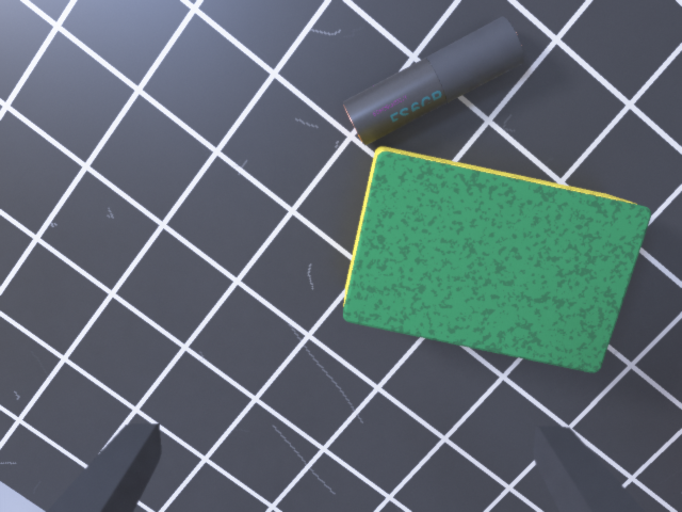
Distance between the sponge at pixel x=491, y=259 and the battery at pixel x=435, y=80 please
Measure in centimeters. approx. 6.6 cm
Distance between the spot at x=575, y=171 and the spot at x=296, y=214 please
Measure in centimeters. approx. 11.2 cm
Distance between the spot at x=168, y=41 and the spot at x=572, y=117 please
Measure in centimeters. approx. 15.8 cm
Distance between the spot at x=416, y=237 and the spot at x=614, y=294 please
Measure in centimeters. approx. 7.3 cm
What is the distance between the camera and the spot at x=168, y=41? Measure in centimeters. approx. 23.4 cm
